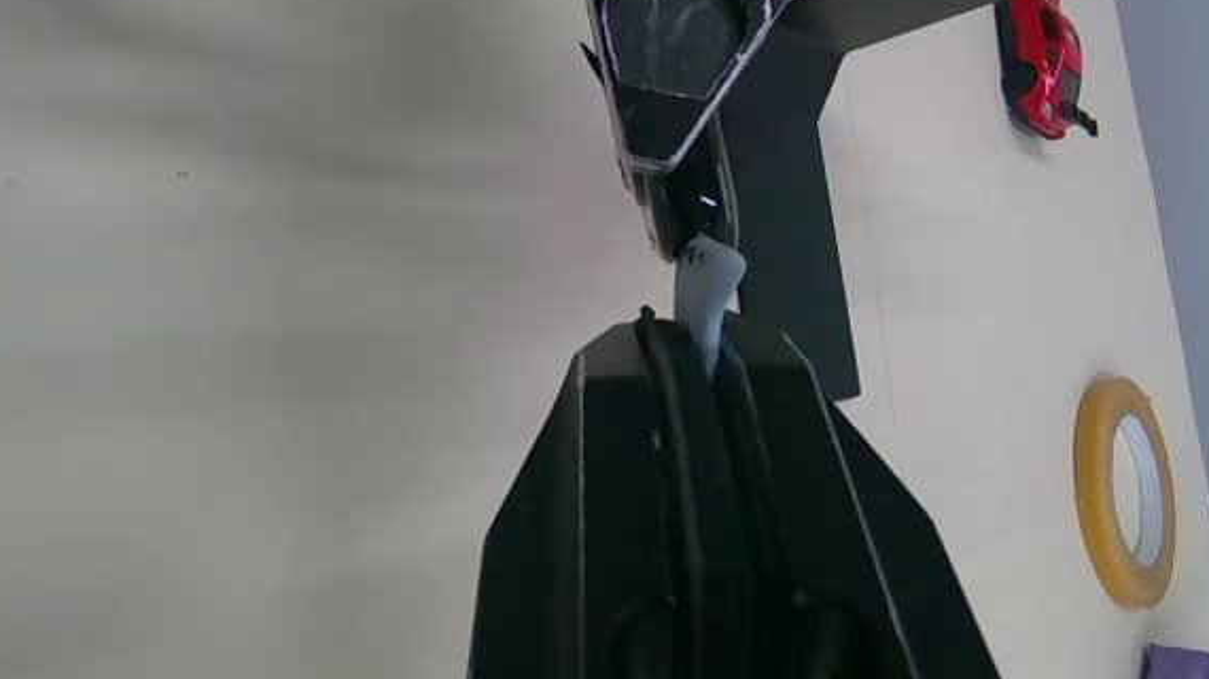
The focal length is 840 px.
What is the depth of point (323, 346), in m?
0.15
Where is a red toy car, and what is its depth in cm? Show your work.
Pixel: (1038, 39)
Edge pixels: (1003, 74), (1080, 57)
Apparent size = sqrt((1080 - 1003)**2 + (74 - 57)**2) = 79 px
Real size ~ 4.2 cm
Distance = focal length * real size / apparent size = 840 * 4.2 / 79 = 44.7 cm
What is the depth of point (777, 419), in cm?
7.0
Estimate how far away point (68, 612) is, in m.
0.12
